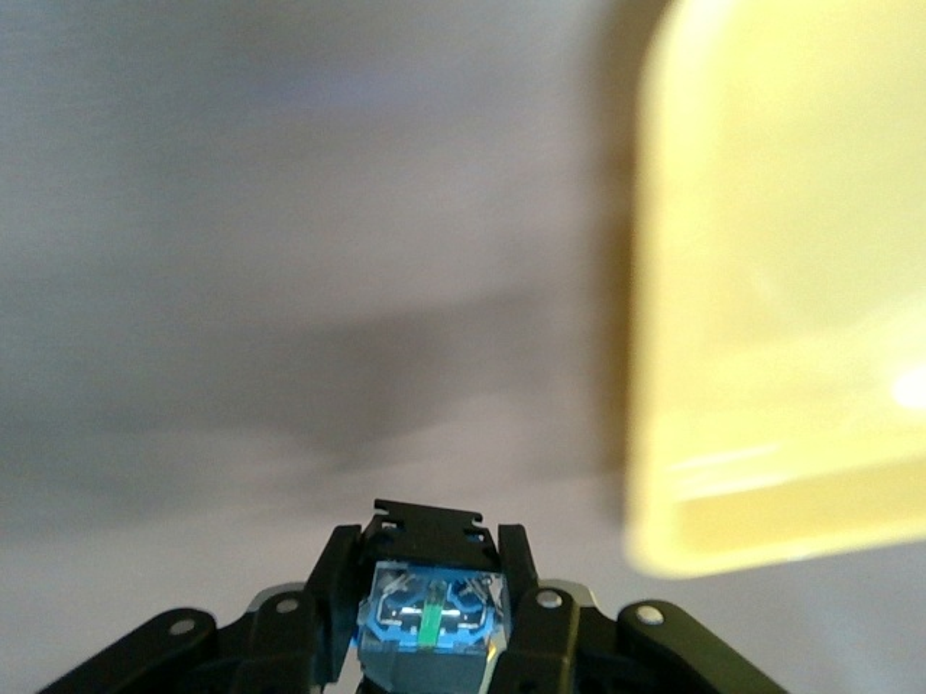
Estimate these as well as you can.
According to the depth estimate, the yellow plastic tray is 22.9 cm from the camera.
